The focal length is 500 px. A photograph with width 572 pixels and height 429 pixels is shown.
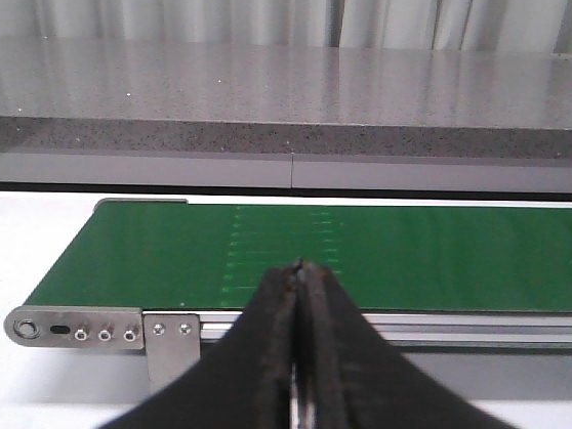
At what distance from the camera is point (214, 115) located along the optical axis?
0.60m

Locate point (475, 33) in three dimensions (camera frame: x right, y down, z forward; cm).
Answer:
(43.1, -41.3, 112.3)

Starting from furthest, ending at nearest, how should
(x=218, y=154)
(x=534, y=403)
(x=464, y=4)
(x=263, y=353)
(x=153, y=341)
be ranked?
(x=464, y=4)
(x=218, y=154)
(x=534, y=403)
(x=153, y=341)
(x=263, y=353)

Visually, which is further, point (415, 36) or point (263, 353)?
point (415, 36)

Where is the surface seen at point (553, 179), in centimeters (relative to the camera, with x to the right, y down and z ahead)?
(33.2, -4.4, 62.2)

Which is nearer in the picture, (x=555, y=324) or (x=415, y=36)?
(x=555, y=324)

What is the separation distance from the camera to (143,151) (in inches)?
23.54

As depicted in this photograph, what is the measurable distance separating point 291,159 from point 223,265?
27.5 cm

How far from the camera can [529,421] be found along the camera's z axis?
1.078ft

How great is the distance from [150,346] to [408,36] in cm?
101.2

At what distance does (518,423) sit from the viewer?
12.88 inches

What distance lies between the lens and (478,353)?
37.9cm

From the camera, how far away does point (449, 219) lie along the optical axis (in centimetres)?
42.7

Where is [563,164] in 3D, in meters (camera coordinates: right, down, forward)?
(0.338, -0.061, 0.609)

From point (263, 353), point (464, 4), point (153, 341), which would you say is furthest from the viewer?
point (464, 4)

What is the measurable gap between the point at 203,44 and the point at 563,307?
3.188ft

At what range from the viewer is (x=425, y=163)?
2.005ft

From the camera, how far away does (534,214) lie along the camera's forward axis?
0.43 meters

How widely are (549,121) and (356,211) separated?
32.6 centimetres

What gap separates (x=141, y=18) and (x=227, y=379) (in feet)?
3.91

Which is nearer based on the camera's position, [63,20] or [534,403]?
[534,403]

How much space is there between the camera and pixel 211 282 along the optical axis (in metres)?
0.34

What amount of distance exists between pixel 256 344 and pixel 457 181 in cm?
58.7
